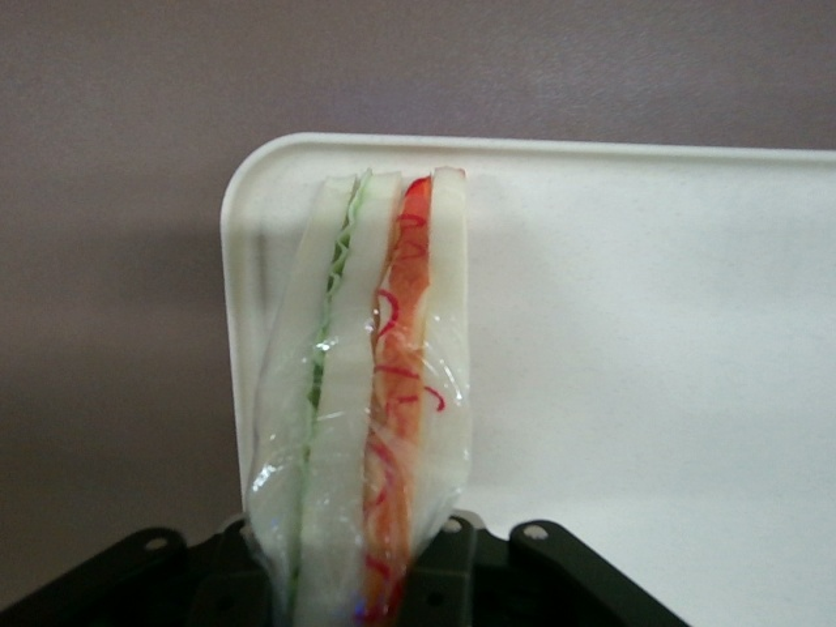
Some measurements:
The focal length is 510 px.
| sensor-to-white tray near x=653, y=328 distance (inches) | 7.9 |
